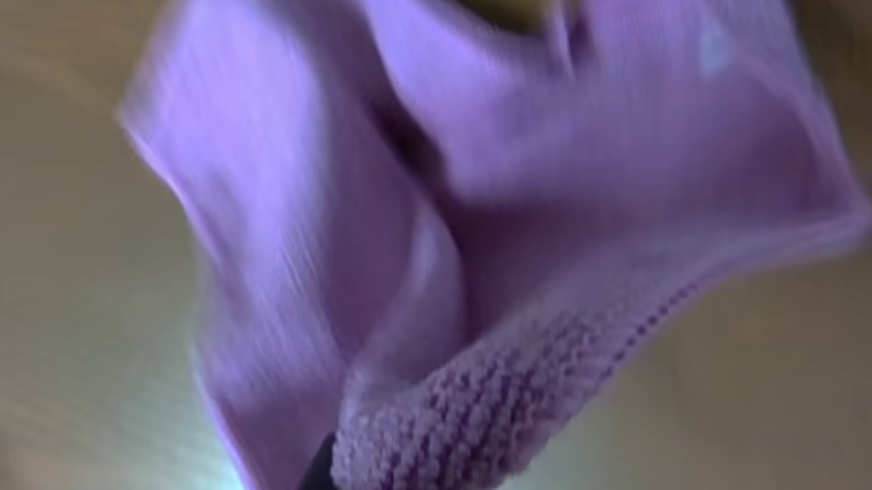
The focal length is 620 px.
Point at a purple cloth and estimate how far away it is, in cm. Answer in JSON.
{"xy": [471, 190], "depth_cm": 24.1}
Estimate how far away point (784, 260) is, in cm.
21.4
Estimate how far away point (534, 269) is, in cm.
23.4
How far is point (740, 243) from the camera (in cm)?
21.5
